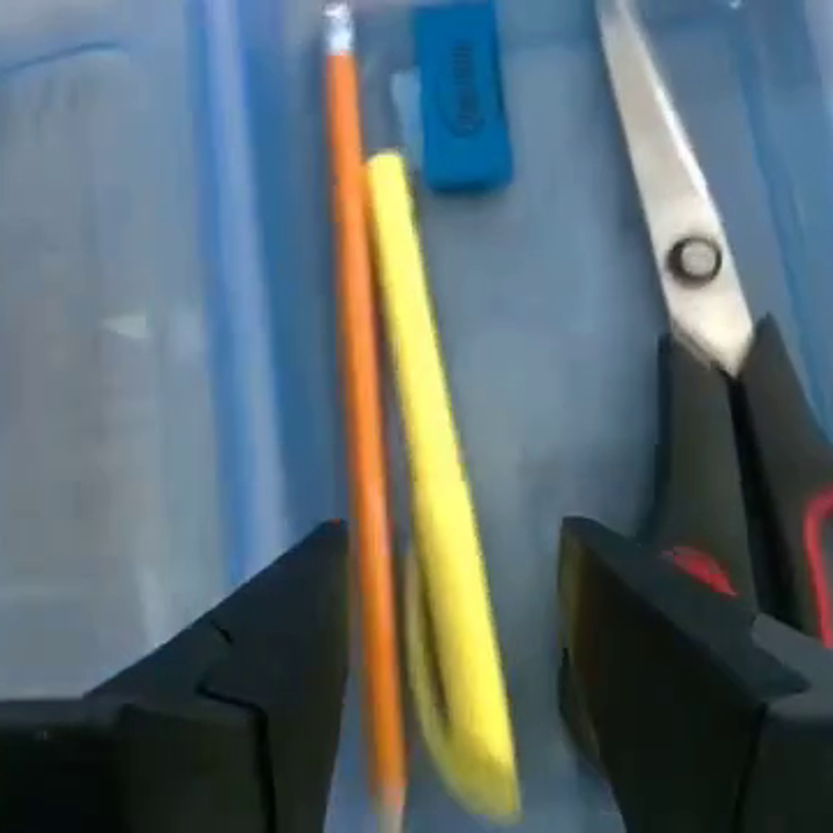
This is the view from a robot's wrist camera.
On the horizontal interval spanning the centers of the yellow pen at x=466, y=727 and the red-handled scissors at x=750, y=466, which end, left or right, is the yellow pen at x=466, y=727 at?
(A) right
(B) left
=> (B) left
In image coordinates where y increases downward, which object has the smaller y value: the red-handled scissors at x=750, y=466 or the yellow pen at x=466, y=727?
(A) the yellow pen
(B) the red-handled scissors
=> (B) the red-handled scissors
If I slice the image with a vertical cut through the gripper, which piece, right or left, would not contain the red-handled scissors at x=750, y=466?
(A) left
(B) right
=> (A) left
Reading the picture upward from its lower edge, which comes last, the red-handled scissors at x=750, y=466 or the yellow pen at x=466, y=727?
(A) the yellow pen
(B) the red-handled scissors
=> (B) the red-handled scissors
